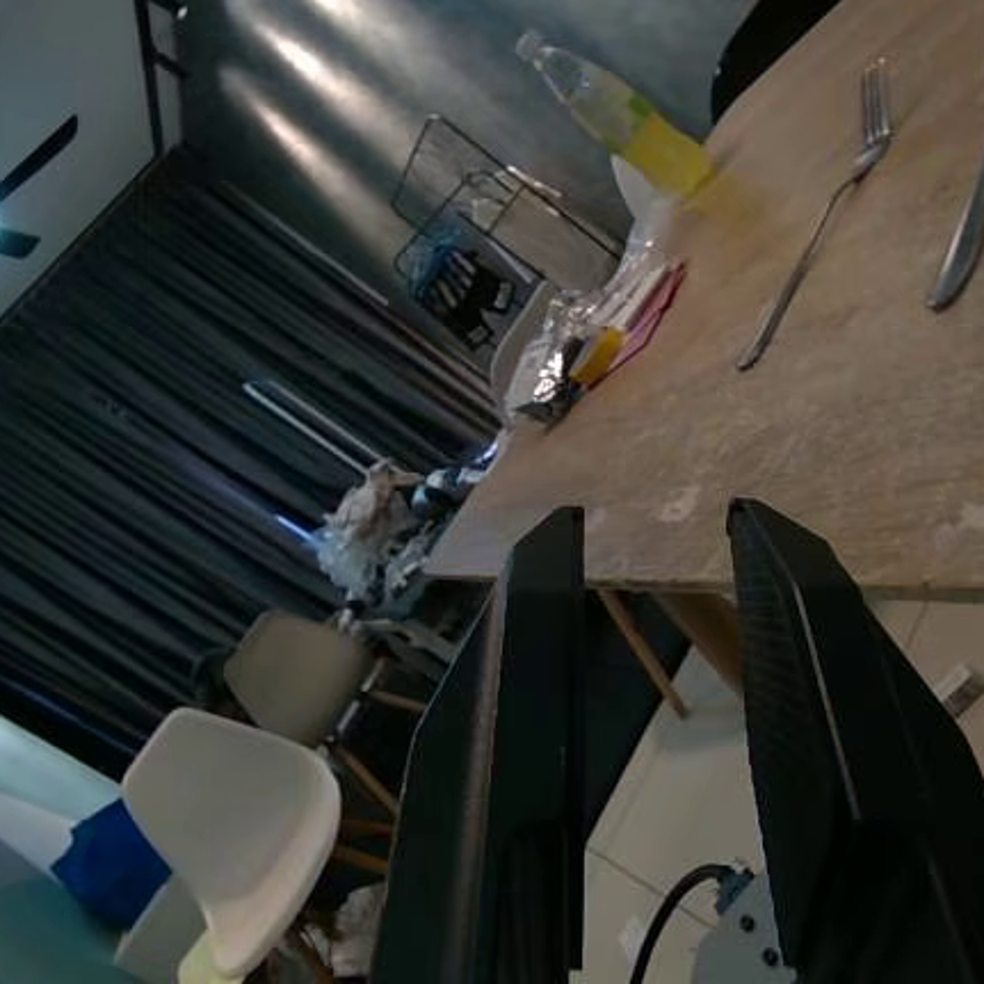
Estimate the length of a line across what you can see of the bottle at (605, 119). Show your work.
True size ~ 5.6 cm
Edges: (592, 136), (630, 90)
Size in pixels = sqrt((630 - 592)**2 + (136 - 90)**2) = 60 px
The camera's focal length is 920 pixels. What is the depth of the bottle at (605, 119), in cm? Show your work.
Distance = focal length * true size / size in pixels = 920 * 5.6 / 60 = 85.9 cm
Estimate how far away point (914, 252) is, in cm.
36.9
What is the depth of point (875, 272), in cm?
39.2
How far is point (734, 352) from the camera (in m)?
0.504
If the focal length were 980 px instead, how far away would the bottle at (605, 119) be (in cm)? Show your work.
Distance = focal length * true size / size in pixels = 980 * 5.6 / 60 = 91.5 cm
